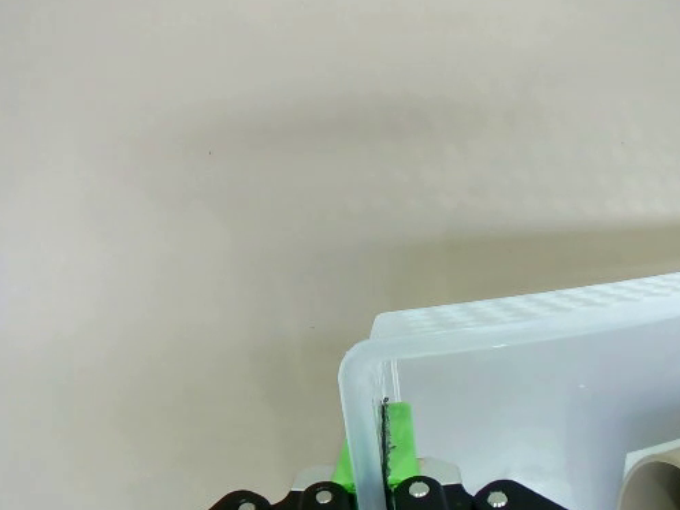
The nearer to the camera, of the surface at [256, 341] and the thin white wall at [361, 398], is the thin white wall at [361, 398].
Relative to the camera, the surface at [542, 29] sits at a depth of 7 in.
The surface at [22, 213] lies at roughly 9 in from the camera.
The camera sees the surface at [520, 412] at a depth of 8 in.
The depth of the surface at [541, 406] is 8 in.
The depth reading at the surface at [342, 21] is 8 in.
